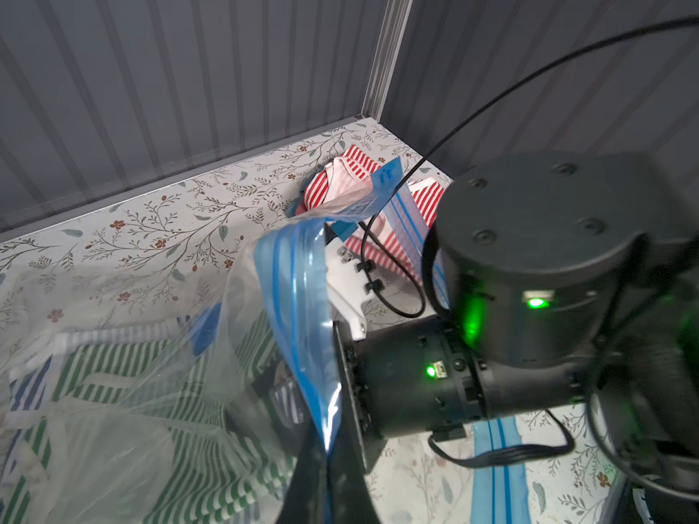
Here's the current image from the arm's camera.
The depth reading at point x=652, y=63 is 443 millimetres.
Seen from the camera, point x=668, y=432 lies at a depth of 120 millimetres.
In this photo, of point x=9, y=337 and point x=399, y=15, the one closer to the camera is point x=9, y=337.
